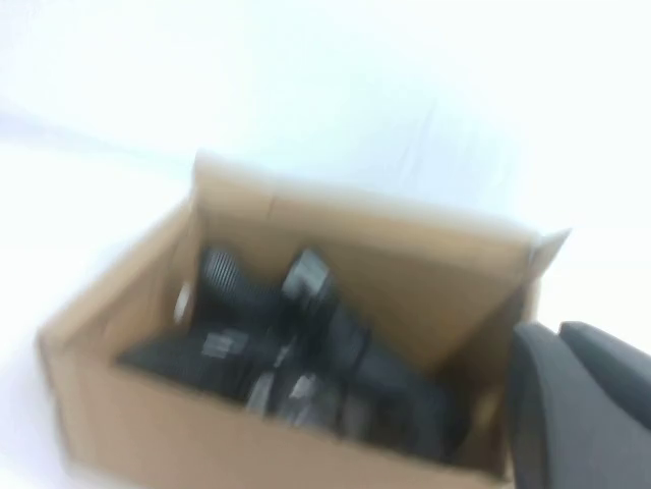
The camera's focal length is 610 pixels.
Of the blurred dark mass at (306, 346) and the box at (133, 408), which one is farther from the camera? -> blurred dark mass
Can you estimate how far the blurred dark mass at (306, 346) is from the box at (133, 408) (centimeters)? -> 14.1
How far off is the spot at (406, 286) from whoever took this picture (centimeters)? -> 54.4
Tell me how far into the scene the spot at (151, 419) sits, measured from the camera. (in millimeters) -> 408
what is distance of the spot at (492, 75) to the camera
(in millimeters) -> 663
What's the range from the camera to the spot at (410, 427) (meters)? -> 0.404
